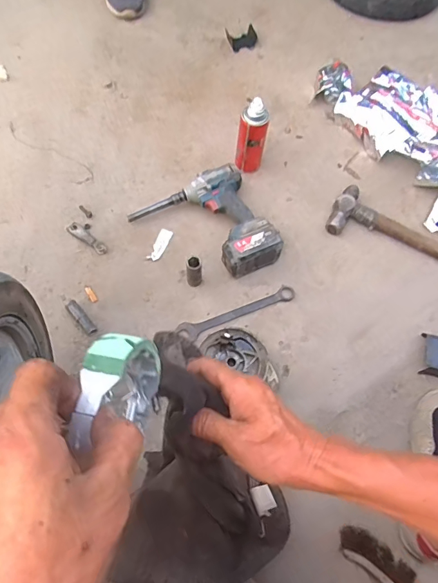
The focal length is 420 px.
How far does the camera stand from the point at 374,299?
853 millimetres

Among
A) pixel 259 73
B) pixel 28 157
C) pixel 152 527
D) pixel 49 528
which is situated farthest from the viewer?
pixel 259 73

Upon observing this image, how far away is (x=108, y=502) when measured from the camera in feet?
0.645

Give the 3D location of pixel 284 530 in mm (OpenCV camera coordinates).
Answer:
(94, 343, 603)

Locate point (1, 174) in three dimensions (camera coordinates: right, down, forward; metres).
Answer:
(-0.477, -0.258, 0.924)

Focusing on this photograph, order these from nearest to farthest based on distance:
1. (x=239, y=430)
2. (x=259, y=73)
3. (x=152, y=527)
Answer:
1. (x=239, y=430)
2. (x=152, y=527)
3. (x=259, y=73)

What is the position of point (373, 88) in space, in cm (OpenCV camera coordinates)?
(40.0, -52.4, 108.6)

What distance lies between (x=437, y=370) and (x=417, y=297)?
0.495 feet

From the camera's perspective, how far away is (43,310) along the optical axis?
0.824m

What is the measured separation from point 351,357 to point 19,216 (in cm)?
73.5

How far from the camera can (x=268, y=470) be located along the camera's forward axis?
34.3 cm

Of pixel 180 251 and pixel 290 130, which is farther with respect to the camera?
pixel 290 130

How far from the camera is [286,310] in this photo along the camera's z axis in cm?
83.3

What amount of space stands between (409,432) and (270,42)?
1034 millimetres

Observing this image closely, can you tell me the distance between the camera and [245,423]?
346 millimetres

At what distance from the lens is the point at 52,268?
0.844 meters

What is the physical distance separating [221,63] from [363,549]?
111.8 centimetres

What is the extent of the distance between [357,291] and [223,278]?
27.6 cm

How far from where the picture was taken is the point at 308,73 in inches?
43.44

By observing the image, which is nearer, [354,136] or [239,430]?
[239,430]

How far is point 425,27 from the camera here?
1.169 m

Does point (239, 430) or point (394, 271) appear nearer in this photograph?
point (239, 430)

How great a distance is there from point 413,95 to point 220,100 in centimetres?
48.1
